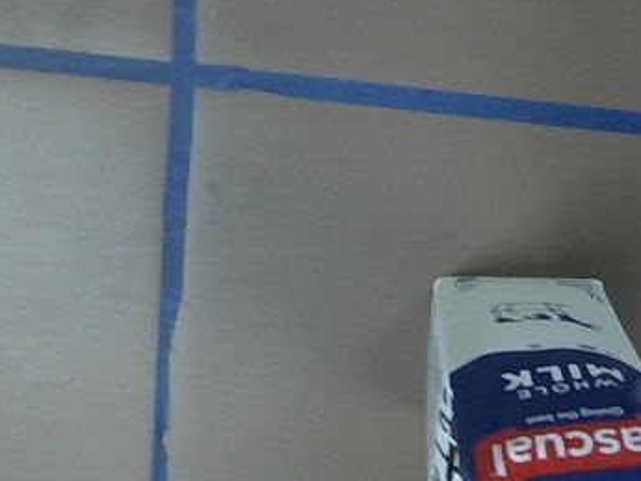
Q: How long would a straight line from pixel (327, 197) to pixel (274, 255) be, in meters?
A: 0.036 meters or so.
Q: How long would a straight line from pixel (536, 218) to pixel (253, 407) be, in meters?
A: 0.158 meters or so.
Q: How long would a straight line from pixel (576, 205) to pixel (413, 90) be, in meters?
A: 0.087 meters or so.
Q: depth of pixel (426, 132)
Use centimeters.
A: I'd say 36.4 centimeters.
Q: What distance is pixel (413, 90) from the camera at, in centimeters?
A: 35.9 centimeters or so.
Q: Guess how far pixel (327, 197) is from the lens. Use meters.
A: Looks like 0.378 meters.
